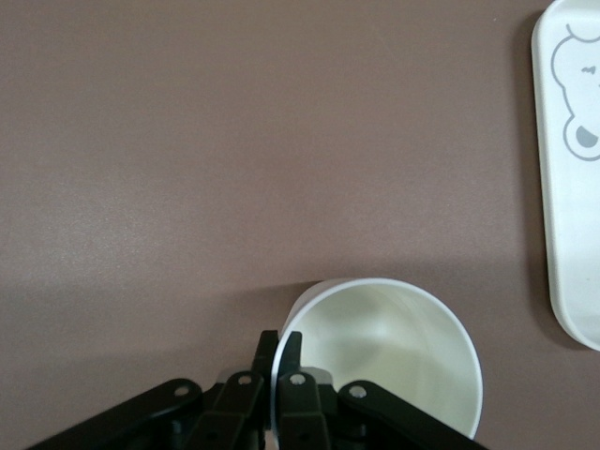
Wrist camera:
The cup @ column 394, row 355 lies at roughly 19 centimetres from the camera.
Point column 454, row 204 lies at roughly 22 centimetres from the camera.
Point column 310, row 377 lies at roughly 12 centimetres from the camera.
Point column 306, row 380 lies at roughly 12 centimetres from the camera.
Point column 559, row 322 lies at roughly 21 centimetres from the camera.
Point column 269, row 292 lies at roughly 20 centimetres from the camera.
